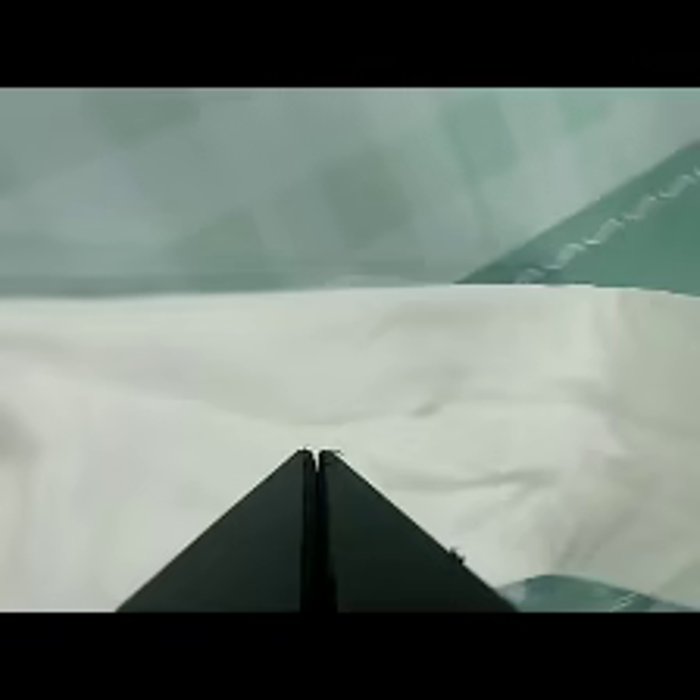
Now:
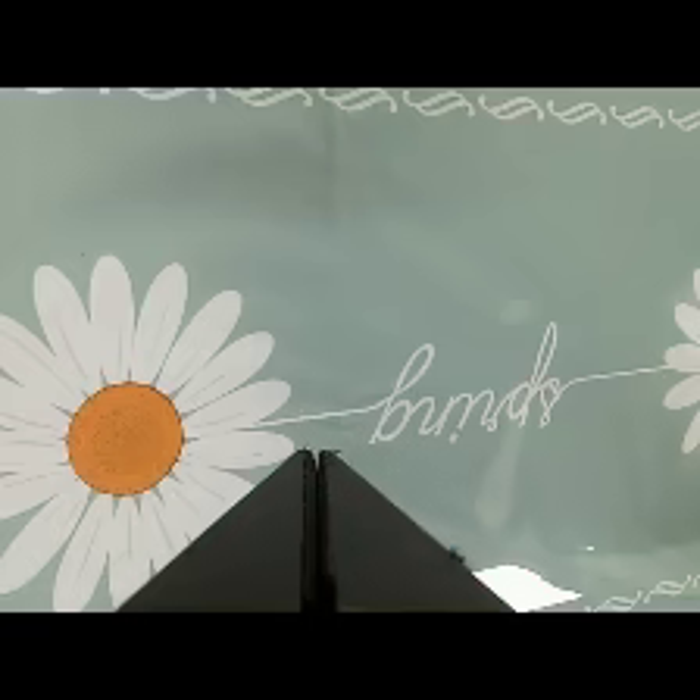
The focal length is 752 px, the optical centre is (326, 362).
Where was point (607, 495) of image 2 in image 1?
out of view
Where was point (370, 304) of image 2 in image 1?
out of view
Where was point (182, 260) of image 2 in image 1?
out of view
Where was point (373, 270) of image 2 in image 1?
out of view
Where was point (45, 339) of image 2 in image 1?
out of view
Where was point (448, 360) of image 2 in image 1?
out of view
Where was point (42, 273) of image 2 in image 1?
out of view
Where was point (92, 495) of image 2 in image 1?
out of view
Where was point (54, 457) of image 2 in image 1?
out of view
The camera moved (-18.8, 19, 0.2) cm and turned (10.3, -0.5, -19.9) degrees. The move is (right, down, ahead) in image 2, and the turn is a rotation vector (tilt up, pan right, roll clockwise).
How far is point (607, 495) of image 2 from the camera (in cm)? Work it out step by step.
Same point in image 1: out of view, so can't triangulate
Depth ≈ 35.4 cm
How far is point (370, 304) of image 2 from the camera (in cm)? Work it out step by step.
Same point in image 1: out of view, so can't triangulate
Depth ≈ 29.0 cm
